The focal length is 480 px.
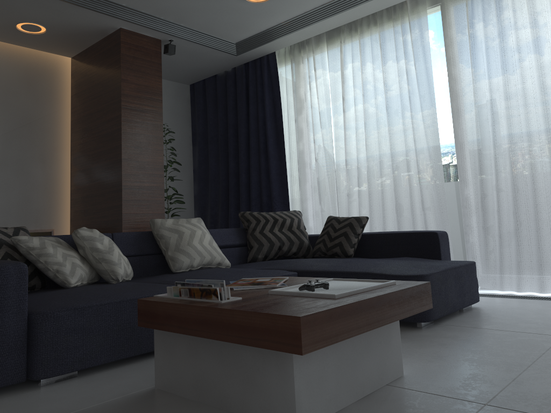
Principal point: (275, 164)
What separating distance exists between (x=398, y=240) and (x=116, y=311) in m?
2.19

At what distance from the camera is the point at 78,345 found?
199cm

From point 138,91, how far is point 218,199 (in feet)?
6.08

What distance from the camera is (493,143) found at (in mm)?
3737

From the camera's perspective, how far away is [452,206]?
408 cm

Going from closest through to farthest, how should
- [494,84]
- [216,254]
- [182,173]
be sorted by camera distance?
[216,254] < [494,84] < [182,173]

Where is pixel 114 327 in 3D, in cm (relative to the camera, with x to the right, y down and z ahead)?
(-72, 73, 211)

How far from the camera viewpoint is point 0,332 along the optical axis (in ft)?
5.99

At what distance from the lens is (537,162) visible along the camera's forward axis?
3529 millimetres

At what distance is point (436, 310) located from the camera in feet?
8.61

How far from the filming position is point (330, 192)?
4834mm

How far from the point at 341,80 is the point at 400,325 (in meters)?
2.71

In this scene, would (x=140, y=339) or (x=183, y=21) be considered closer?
(x=140, y=339)

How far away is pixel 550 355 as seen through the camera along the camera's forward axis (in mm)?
1960

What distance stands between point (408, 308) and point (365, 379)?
0.29 m

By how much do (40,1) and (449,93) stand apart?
11.7 feet

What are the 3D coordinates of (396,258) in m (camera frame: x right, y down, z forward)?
(0.86, 0.67, 3.37)

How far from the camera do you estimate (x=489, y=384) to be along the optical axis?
166 centimetres

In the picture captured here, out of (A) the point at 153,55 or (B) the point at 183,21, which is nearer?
(B) the point at 183,21

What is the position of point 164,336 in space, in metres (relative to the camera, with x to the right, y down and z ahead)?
(-0.42, 0.65, 1.79)

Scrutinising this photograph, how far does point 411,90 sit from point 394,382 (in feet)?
9.93

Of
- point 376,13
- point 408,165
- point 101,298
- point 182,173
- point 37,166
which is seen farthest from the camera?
point 182,173

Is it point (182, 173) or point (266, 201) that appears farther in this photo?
point (182, 173)
